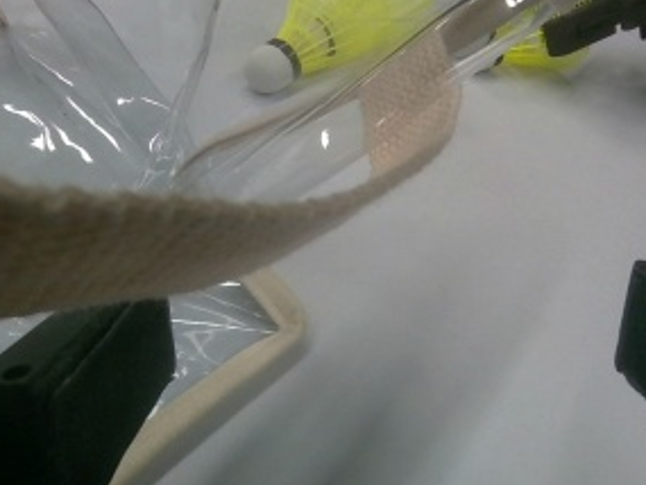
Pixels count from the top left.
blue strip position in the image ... not visible
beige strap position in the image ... (35, 234)
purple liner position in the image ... no purple liner visible
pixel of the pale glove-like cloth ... no pale glove-like cloth in view
